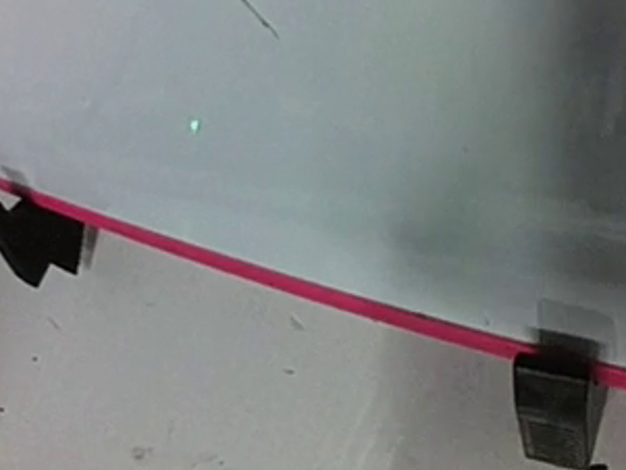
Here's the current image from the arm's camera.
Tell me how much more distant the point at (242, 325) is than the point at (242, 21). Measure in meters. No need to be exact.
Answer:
0.09 m
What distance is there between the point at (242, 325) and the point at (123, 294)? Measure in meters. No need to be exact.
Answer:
0.05 m
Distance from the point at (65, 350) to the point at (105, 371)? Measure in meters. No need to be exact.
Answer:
0.02 m
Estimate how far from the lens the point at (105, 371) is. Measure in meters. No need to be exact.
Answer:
0.22 m
